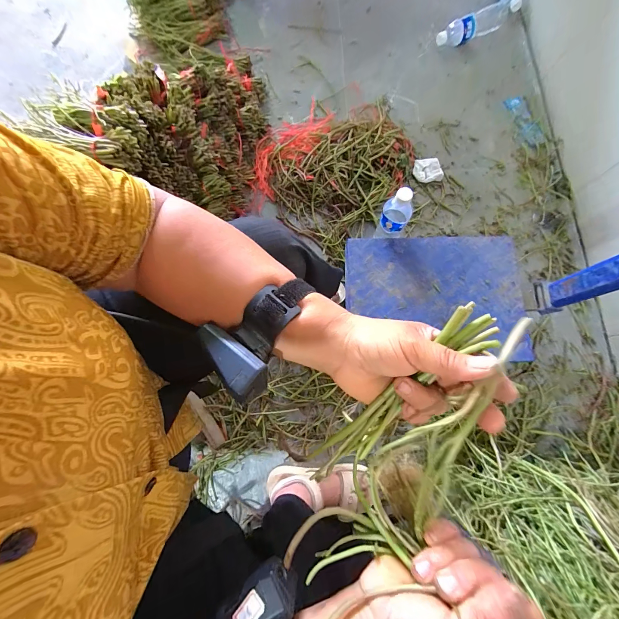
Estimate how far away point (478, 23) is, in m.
0.931
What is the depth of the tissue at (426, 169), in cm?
84.4
